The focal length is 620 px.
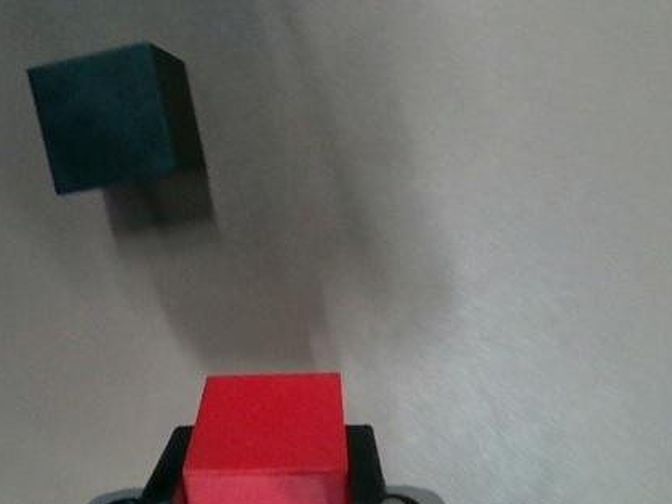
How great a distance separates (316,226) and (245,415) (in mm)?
70

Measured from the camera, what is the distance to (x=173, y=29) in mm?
185

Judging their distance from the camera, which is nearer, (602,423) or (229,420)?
(229,420)

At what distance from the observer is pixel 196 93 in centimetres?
18.8

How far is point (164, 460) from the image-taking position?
5.54 inches

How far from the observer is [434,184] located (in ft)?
0.629

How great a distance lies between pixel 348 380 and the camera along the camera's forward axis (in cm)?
20.2

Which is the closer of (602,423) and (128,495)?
(128,495)

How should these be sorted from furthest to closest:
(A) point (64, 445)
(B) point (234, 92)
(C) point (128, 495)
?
(A) point (64, 445), (B) point (234, 92), (C) point (128, 495)

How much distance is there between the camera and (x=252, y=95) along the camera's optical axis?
0.188m

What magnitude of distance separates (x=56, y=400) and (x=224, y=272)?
2.93 inches

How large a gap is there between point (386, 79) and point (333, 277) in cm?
6.3

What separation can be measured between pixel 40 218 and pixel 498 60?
0.501 ft

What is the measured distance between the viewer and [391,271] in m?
0.196

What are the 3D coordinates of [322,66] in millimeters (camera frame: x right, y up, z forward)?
(-4, 57, 187)

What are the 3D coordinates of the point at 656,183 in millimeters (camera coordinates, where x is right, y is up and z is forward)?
(97, 21, 189)

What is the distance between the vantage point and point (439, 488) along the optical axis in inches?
8.12

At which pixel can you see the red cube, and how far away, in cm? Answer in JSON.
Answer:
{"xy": [272, 480], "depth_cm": 12.7}
